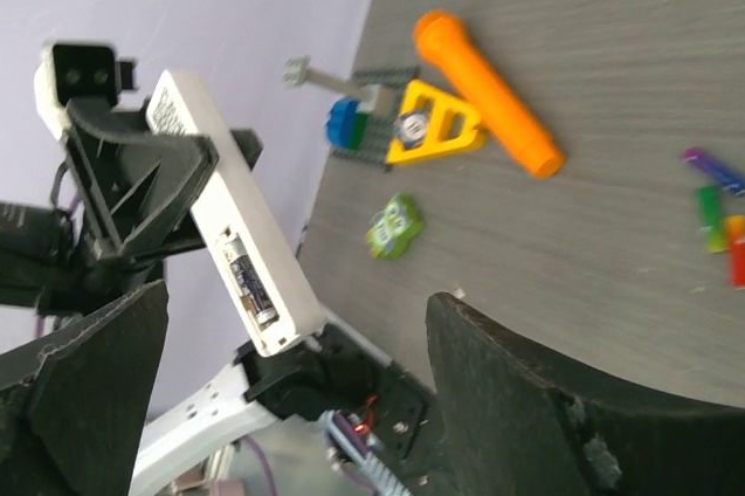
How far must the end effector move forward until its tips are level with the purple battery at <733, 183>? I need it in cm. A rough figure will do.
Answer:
14 cm
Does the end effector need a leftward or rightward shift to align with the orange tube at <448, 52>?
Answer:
right
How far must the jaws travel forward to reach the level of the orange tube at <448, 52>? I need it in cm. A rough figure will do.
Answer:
38 cm
